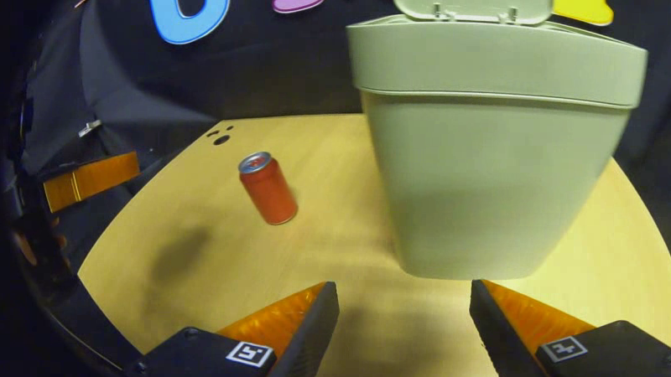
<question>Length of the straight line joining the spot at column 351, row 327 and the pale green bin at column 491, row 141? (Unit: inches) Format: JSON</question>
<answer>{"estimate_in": 10.3}</answer>
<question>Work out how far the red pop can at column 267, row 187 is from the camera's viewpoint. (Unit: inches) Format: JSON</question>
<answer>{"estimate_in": 15.2}</answer>
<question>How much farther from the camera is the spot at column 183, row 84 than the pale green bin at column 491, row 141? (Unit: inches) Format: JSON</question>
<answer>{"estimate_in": 21.1}</answer>
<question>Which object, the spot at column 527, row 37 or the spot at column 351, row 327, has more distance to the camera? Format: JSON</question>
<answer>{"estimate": "spot at column 351, row 327"}</answer>
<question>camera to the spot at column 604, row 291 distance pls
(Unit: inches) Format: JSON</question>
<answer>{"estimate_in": 7.1}</answer>
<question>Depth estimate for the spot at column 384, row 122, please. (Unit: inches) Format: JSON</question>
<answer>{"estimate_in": 6.6}</answer>
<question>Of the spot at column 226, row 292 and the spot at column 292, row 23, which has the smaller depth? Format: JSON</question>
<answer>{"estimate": "spot at column 226, row 292"}</answer>
